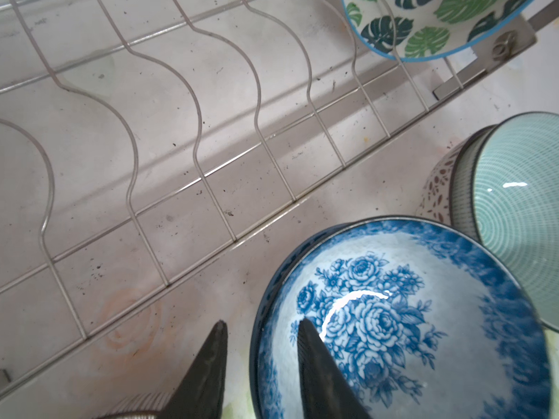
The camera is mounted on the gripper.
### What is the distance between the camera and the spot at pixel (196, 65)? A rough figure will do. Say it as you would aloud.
Seventeen centimetres

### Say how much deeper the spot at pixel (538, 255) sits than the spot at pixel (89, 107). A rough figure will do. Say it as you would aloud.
Three centimetres

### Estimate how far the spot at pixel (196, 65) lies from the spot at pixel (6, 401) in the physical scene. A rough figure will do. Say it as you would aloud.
Twenty-two centimetres

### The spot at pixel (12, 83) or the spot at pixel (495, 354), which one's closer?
The spot at pixel (495, 354)

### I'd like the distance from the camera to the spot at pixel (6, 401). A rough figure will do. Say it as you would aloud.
Twelve centimetres

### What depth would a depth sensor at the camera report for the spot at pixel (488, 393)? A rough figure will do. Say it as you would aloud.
Twelve centimetres

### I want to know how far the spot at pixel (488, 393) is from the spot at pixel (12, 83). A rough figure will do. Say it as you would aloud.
Thirty-one centimetres

